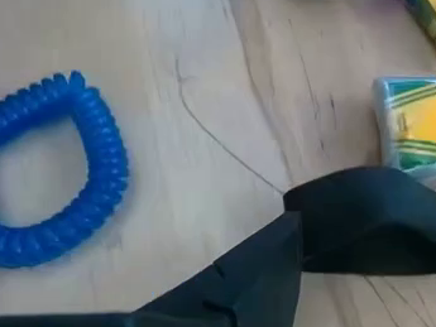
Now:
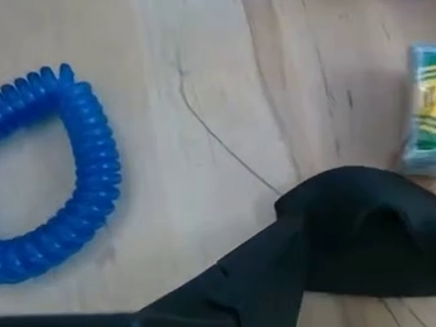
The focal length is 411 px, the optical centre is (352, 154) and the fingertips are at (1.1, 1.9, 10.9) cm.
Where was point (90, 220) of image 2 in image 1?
[102, 208]
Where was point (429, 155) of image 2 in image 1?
[412, 173]
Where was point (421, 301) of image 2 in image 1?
[401, 277]
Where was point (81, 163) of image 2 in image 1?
[92, 158]
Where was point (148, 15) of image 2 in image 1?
[150, 31]
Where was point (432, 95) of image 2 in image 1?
[404, 120]
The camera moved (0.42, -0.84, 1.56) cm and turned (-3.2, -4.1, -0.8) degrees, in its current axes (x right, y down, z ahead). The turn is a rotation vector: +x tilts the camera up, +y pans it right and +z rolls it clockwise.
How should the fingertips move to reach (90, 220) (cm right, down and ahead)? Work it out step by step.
Match in image 1: (102, 208)
Lens distortion: small
With the camera's turn undone = (102, 208) rotated by (3.2, 4.1, 0.8) degrees = (141, 180)
Parallax in x = 141 - 90 = 51 px
Pixels from centre = 141 - 352 = -211 px
Depth = (focal length * move right - pixels from centre * move ahead) / parallax = (411 * 0.42 - (-211) * 1.56) / 51 = (172.62 - (-329.16)) / 51 = 501.78 / 51 = 9.8 cm
Right of the camera = (x - centre x) * depth / focal length = (90 - 352) * 9.8 / 411 = -6.2 cm
Down from the camera = (y - centre y) * depth / focal length = (220 - 154) * 9.8 / 411 = 1.6 cm
Offset = (right, down, depth) - fingertips = (-6.2, 1.6, 9.8) - (1.1, 1.9, 10.9) = (-7.3, -0.3, -1.1) cm
Between the fingers? no
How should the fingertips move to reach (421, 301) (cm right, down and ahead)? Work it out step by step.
Match in image 1: (401, 277)
Lens distortion: small
With the camera's turn undone = (401, 277) rotated by (3.2, 4.1, 0.8) degrees = (429, 254)
Parallax in y = 254 - 301 = -47 px
Pixels from centre = 254 - 154 = 100 px
Depth = (focal length * move down - pixels from centre * move ahead) / parallax = (411 * (-0.84) - 100 * 1.56) / (-47) = (-345.24 - 156) / (-47) = -501.24 / (-47) = 10.7 cm
Right of the camera = (x - centre x) * depth / focal length = (421 - 352) * 10.7 / 411 = 1.8 cm
Down from the camera = (y - centre y) * depth / focal length = (301 - 154) * 10.7 / 411 = 3.8 cm
Offset = (right, down, depth) - fingertips = (1.8, 3.8, 10.7) - (1.1, 1.9, 10.9) = (0.7, 1.9, -0.2) cm
Between the fingers? maybe
